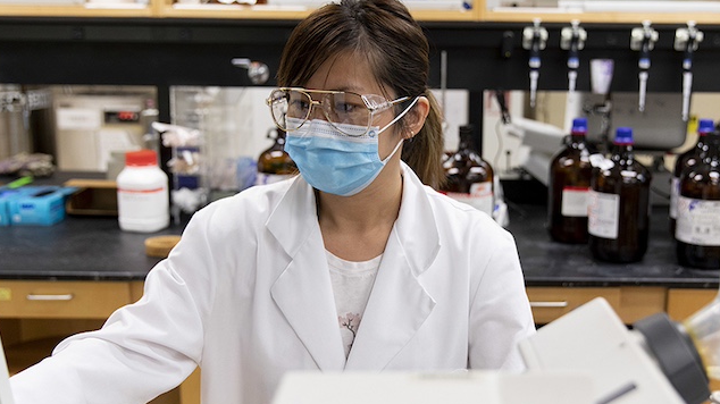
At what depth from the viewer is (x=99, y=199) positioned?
280cm

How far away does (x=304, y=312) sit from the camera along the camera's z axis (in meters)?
1.42

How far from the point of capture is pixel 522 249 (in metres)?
2.44

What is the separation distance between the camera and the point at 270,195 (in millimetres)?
1541

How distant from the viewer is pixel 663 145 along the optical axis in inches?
107

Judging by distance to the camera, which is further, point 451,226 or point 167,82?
point 167,82

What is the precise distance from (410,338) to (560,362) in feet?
2.54

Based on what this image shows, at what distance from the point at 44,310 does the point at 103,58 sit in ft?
2.72

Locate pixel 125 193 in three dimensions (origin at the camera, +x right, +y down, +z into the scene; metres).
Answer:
(-0.72, -0.03, 2.56)

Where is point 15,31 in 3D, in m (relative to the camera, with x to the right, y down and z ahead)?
(-1.05, -0.52, 2.55)

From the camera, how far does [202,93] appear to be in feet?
9.32

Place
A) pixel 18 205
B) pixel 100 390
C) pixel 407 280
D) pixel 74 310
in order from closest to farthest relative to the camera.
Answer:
pixel 100 390 → pixel 407 280 → pixel 74 310 → pixel 18 205

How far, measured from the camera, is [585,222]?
2.47 metres

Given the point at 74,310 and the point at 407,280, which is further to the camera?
the point at 74,310

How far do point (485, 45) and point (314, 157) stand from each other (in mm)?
1269

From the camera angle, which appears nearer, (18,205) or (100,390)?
(100,390)

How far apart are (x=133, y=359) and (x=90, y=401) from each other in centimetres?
13

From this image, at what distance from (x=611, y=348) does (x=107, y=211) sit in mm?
2364

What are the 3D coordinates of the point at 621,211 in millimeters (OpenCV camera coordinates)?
(725, 27, 2302)

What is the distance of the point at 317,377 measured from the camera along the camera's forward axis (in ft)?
1.89

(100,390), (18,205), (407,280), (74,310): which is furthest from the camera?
(18,205)

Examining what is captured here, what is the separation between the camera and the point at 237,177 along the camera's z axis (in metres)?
2.77

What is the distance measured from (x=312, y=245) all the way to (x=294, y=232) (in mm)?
45
